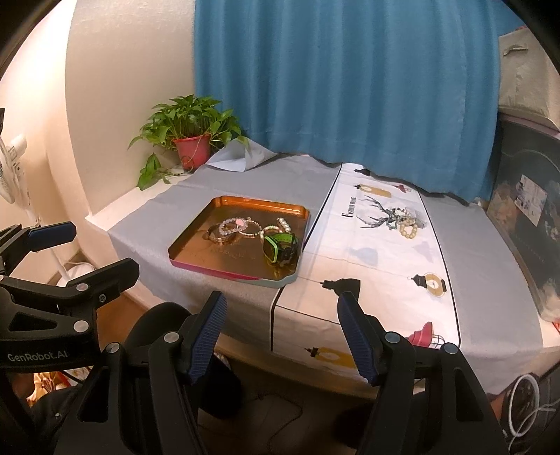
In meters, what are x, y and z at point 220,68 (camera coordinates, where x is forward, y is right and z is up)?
(0.675, -0.253, 0.705)

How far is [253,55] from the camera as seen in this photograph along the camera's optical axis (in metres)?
0.61

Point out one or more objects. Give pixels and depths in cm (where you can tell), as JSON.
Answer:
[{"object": "standing fan", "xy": [12, 165]}, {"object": "white runner", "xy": [378, 266], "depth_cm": 37.9}]

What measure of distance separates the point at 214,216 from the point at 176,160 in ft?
1.78

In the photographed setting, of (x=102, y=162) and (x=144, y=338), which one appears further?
(x=102, y=162)

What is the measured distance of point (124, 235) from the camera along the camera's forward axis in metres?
0.44

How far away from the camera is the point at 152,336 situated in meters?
0.26

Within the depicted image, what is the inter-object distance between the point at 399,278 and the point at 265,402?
59.2 cm

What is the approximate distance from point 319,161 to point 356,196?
323mm

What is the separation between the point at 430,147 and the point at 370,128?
9.31 inches

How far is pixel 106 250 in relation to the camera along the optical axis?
0.56m

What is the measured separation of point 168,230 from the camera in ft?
1.51

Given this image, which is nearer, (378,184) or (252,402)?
(252,402)

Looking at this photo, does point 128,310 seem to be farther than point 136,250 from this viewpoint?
Yes

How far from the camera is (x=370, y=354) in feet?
0.22

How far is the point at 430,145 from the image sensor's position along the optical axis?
56.0 centimetres

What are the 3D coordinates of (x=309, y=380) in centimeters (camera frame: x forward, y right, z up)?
(59.3, 9.5, -47.3)

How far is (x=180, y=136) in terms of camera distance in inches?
26.69
